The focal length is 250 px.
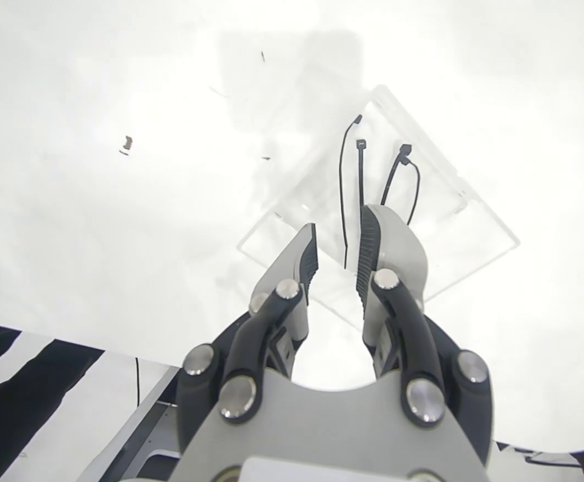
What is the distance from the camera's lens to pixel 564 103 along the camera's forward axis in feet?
0.306

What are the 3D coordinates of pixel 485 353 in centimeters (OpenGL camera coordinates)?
(16.9, -9.8, -19.4)

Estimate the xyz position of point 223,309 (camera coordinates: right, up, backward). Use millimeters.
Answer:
(-52, -54, -216)

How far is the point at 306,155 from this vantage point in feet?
0.438

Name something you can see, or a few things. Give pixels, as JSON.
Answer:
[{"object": "zip ties", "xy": [342, 188]}]

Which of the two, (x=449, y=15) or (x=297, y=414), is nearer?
(x=297, y=414)

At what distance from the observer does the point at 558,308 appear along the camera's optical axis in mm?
156

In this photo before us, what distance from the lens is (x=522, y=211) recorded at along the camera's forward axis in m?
0.125

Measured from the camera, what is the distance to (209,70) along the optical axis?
121 mm

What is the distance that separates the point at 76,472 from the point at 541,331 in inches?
133.65

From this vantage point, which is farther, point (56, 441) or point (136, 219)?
point (56, 441)

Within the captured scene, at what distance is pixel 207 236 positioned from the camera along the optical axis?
17.8 centimetres

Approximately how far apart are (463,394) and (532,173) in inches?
5.14

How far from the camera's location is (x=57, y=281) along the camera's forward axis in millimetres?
227

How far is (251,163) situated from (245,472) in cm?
12.8

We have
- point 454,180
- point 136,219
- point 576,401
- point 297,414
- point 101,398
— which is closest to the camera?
point 297,414

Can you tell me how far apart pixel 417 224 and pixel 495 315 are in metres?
0.108

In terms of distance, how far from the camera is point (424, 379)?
0.058 m
